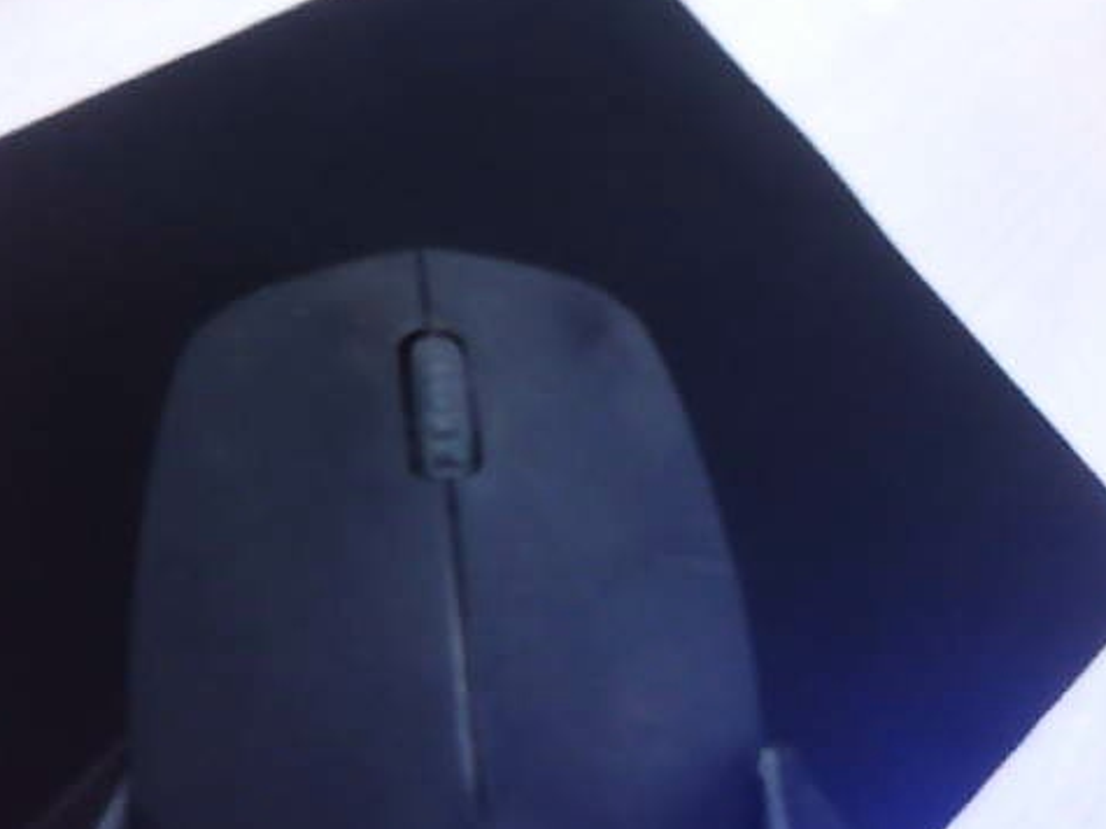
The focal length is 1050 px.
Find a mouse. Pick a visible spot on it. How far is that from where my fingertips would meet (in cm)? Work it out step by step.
Where the fingertips would meet: at (449, 764), depth ≈ 9.5 cm
Mouse: at (443, 574), depth ≈ 9.5 cm
Ahead = object depth − fingertip depth = 9.5 − 9.5 = 0.0 cm
Right of the fingertips ≈ -0.1 cm
Down from the fingertips ≈ -1.7 cm
Straight-line distance = √(ahead² + right² + down²) = √(0.0² + (-0.1)² + (-1.7)²) = 1.7 cm
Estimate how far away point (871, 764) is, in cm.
16.8
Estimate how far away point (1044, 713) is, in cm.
17.9
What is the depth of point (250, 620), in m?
0.095
